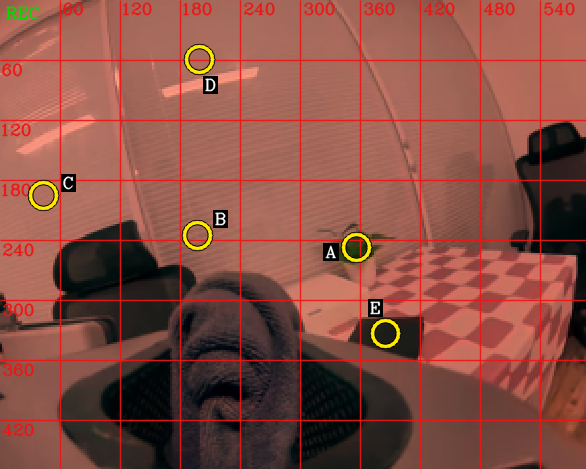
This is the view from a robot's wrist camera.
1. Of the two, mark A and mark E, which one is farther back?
mark A
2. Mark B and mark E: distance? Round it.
63 centimeters
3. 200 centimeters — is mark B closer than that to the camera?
yes
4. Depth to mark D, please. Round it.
72 centimeters
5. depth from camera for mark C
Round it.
52 centimeters
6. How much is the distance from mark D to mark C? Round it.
85 centimeters
